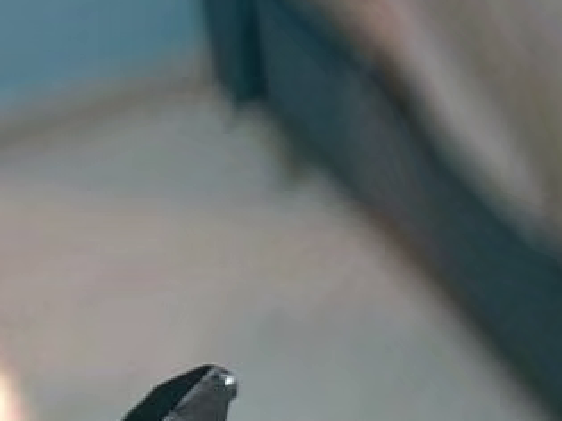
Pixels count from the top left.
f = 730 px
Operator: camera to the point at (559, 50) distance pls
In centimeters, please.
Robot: 50.1
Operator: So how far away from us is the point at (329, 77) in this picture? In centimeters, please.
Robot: 84.4
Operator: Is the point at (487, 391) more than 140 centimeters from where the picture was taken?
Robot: no
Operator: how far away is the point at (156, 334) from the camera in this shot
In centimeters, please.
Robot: 82.8
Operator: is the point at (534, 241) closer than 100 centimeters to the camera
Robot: yes
